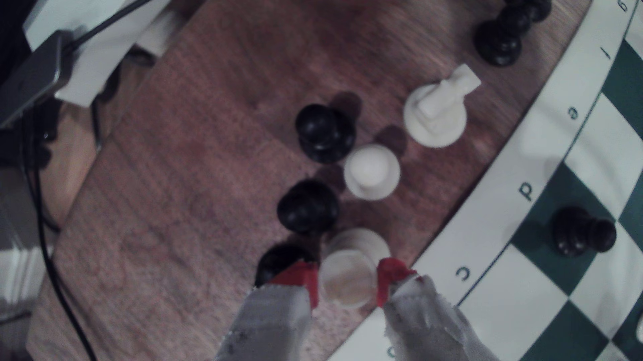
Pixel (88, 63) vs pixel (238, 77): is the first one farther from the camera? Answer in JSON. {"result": true}
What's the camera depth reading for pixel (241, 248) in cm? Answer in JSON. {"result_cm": 14.4}
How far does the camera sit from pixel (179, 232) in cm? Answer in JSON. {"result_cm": 14.7}
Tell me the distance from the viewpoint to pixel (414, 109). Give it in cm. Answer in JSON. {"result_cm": 12.6}
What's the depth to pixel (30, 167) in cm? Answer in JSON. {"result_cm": 16.7}
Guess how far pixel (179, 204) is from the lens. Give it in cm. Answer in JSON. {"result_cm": 14.7}
